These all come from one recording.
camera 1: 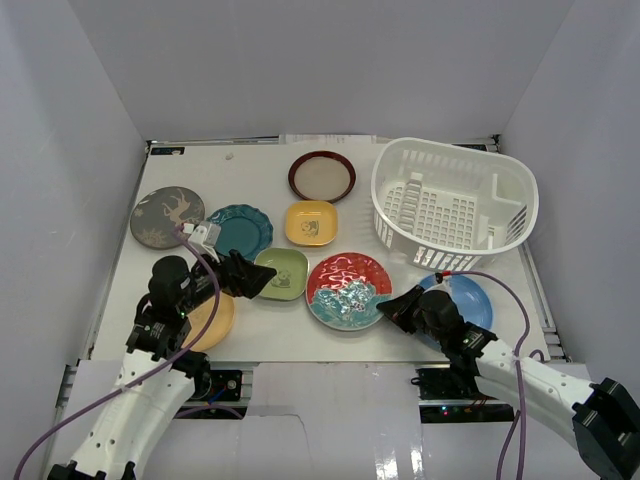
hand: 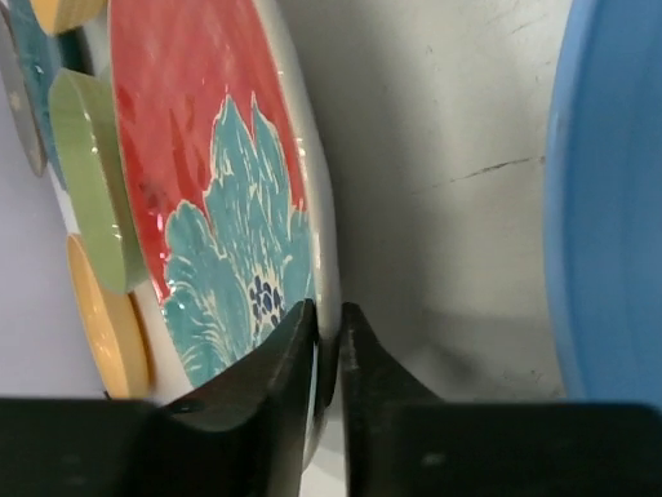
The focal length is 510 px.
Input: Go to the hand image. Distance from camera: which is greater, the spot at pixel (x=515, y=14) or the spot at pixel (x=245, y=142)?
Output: I think the spot at pixel (x=245, y=142).
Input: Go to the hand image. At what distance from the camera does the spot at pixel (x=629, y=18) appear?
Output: About 7.8 centimetres from the camera.
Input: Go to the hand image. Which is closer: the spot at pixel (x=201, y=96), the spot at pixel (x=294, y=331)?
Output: The spot at pixel (x=294, y=331) is the nearer one.
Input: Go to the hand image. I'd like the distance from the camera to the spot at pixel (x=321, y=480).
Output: I'd estimate 23.5 centimetres.
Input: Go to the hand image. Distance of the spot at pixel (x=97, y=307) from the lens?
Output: Close to 56.9 centimetres.
